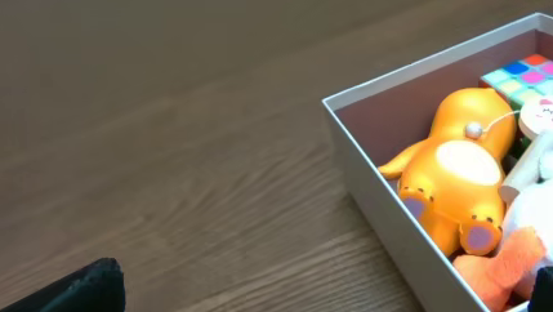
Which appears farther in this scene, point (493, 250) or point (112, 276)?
point (493, 250)

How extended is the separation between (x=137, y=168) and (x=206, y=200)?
0.125m

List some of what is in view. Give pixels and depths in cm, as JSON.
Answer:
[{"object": "container", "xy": [406, 227], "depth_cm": 20.8}]

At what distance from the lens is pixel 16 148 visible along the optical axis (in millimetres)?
608

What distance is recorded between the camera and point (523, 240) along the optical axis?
0.197 metres

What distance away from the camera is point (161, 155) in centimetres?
48.7

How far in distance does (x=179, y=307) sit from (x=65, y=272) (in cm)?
13.3

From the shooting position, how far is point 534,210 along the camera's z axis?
0.201m

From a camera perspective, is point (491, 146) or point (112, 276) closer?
point (112, 276)

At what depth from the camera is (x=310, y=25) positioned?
0.579 m

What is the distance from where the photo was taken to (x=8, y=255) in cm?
43.3

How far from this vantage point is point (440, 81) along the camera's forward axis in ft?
1.016

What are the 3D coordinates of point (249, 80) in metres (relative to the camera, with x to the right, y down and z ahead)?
(-0.035, -0.101, 0.566)

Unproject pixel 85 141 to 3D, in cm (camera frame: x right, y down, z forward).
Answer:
(-24.4, -2.0, 57.5)

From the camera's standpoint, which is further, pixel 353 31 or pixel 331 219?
pixel 353 31

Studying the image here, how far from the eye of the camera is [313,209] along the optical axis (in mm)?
346

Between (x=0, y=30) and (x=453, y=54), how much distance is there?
1.664 ft

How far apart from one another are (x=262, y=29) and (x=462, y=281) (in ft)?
1.560
